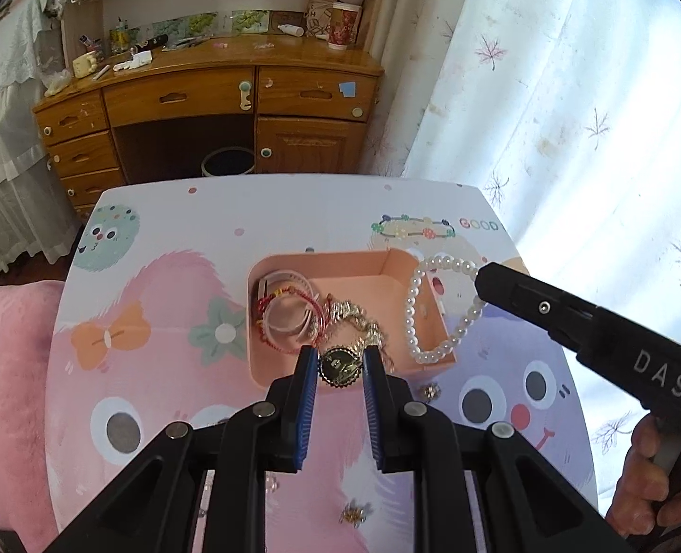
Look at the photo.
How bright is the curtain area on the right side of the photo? Very bright, lit from behind
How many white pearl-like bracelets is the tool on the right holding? It is holding one white pearl-like bracelet.
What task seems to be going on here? Sorting jewelry with grippers
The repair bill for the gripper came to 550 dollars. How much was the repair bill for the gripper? 550 dollars
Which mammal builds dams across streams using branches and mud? The beaver
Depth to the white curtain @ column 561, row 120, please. Along the camera's viewing axis, the white curtain @ column 561, row 120 is 265 mm out.
